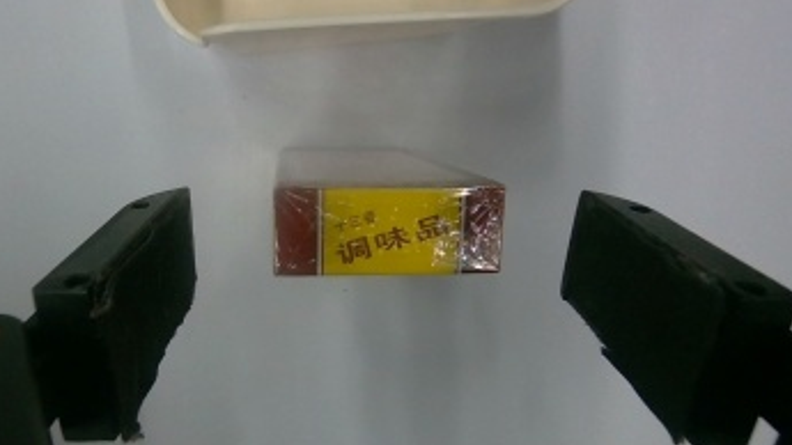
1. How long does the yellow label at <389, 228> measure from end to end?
0.035 m.
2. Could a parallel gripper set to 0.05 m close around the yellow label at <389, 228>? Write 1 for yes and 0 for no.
1
